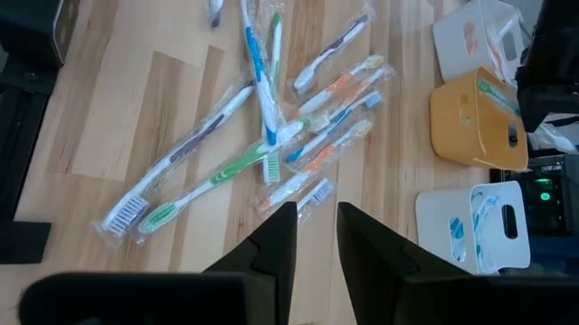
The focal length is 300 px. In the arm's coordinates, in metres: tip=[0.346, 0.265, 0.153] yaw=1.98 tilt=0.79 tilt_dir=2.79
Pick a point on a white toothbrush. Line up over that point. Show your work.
White toothbrush: pixel (374, 60)
Where the gripper would land: (188, 214)
Error right in the picture ≈ 0.236 m
Error up in the picture ≈ 0.213 m
Picture right, in the arm's axes = (cos(yaw), sin(yaw)) = (cos(1.98), sin(1.98)) = (-0.398, 0.917)
Picture up, in the arm's axes = (-sin(yaw), cos(yaw)) = (-0.917, -0.398)
Move = error right * picture right + error up * picture up = 0.236 * (-0.398, 0.917) + 0.213 * (-0.917, -0.398) = (-0.289, 0.132) m
New position = tip + move = (0.346, 0.265) + (-0.289, 0.132) = (0.057, 0.397) m
Distance to move = sqrt((-0.289)^2 + 0.132^2) = 0.318 m
Lined up before moving (within 0.02 m)? 0.318 >= 0.02, so no
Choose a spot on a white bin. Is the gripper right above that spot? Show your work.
White bin: pixel (443, 206)
Where the gripper would land: (188, 214)
Error right in the picture ≈ 0.334 m
Error up in the picture ≈ 0.014 m
Picture right, in the arm's axes = (cos(yaw), sin(yaw)) = (cos(1.98), sin(1.98)) = (-0.398, 0.917)
Picture up, in the arm's axes = (-sin(yaw), cos(yaw)) = (-0.917, -0.398)
Move = error right * picture right + error up * picture up = 0.334 * (-0.398, 0.917) + 0.014 * (-0.917, -0.398) = (-0.146, 0.301) m
New position = tip + move = (0.346, 0.265) + (-0.146, 0.301) = (0.200, 0.566) m
Distance to move = sqrt((-0.146)^2 + 0.301^2) = 0.335 m
Lined up (within 0.02 m)? 0.335 >= 0.02, so no
